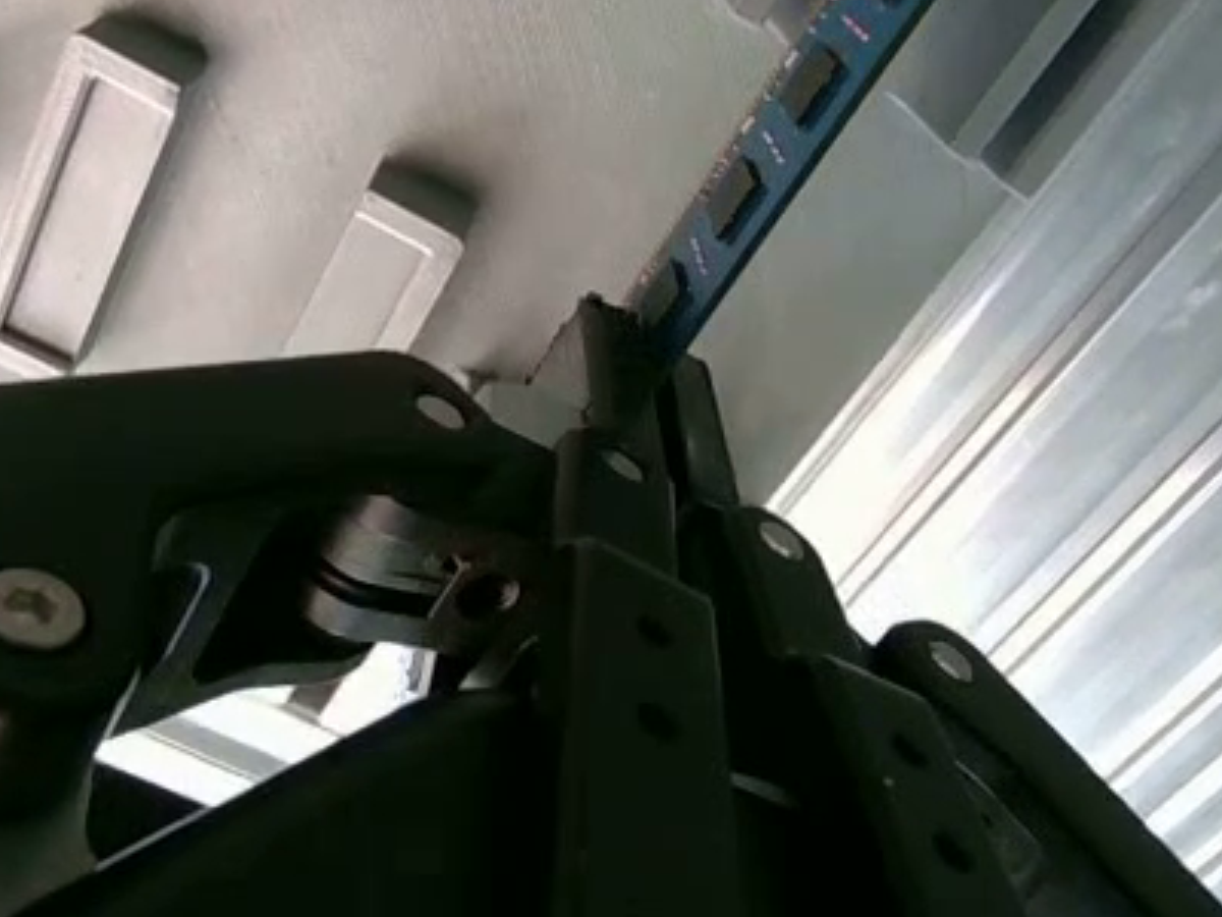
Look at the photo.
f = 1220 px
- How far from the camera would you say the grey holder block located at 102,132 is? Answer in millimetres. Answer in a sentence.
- The distance from the camera to the grey holder block located at 102,132 is 181 mm.
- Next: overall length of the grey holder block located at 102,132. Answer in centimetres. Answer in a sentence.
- Taking its longest dimension, the grey holder block located at 102,132 measures about 5.9 cm.
